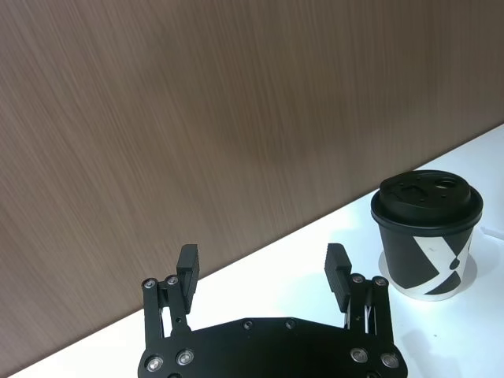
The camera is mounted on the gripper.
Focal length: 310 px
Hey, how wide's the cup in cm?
8.3
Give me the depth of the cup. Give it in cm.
24.9
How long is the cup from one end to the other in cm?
12.2
